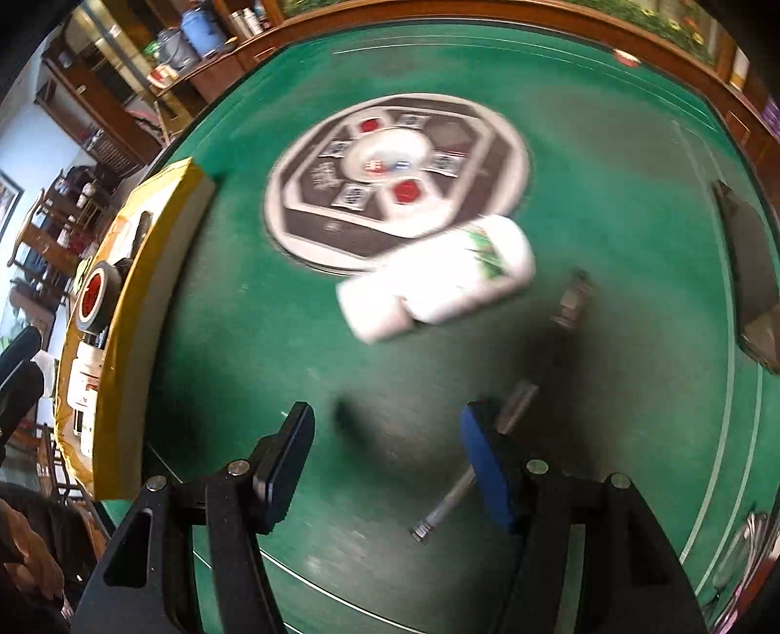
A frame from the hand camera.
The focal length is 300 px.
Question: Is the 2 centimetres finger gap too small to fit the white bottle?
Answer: yes

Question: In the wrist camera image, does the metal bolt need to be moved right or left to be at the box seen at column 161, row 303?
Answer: left

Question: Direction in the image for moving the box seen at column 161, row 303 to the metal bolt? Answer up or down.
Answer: down

